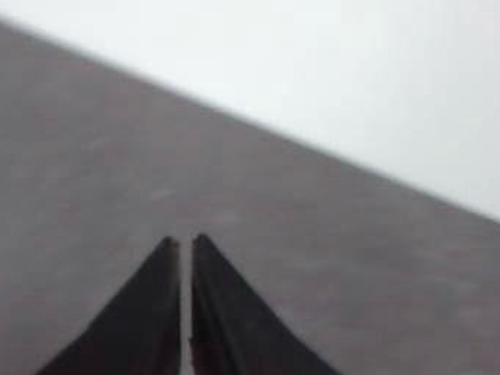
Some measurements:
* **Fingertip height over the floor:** 0.261 m.
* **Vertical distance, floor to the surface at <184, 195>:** 0.000 m.
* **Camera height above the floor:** 0.339 m.
